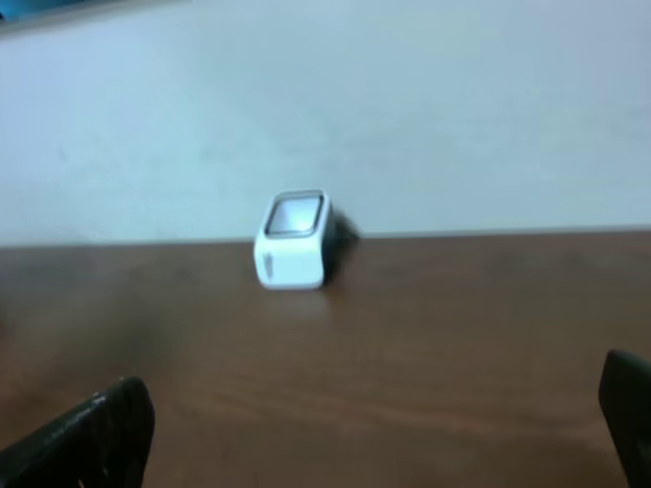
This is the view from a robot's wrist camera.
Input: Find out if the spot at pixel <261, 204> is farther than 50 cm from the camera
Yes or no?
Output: Yes
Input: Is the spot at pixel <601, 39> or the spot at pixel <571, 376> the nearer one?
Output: The spot at pixel <571, 376>
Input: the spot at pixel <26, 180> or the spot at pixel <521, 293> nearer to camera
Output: The spot at pixel <521, 293>
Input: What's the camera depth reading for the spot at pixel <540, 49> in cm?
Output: 50 cm
